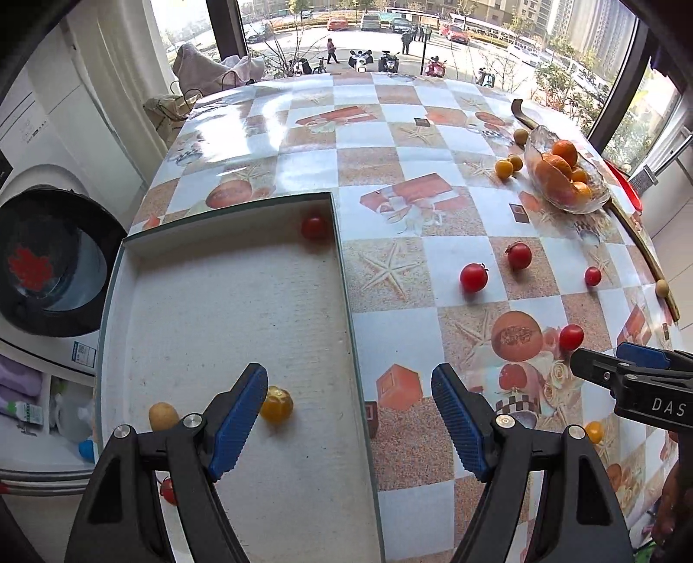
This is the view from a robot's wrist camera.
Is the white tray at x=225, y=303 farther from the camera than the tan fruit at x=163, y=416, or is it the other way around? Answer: white tray
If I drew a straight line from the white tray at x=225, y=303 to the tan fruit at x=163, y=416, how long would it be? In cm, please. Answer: 10.0
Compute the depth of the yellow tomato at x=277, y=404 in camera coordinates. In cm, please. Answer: 14.4
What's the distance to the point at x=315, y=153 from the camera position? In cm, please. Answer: 26.4
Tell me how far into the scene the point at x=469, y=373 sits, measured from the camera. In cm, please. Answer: 17.1
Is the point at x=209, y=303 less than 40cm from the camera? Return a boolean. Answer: True
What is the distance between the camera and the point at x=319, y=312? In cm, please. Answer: 18.9
